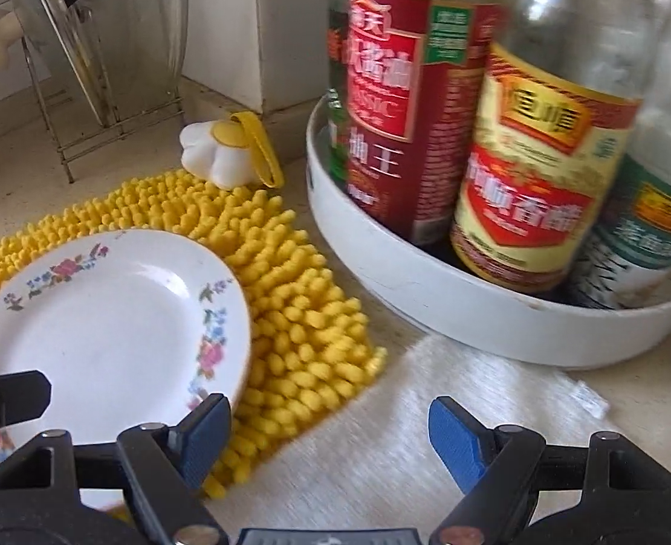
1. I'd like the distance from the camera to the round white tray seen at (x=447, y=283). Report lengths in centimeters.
Its depth is about 19.1 cm.
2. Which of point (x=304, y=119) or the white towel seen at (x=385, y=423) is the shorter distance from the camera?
That would be the white towel seen at (x=385, y=423).
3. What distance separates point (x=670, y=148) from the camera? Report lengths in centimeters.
Approximately 14.1 cm.
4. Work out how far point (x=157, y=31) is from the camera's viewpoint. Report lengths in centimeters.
Depth: 30.4 cm.
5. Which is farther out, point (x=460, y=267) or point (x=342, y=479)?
Point (x=460, y=267) is further.
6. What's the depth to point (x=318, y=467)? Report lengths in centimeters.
Looks like 17.3 cm.
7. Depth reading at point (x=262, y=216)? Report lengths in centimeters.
About 26.6 cm.
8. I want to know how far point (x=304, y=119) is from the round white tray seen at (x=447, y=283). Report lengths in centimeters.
I'd say 20.0 cm.
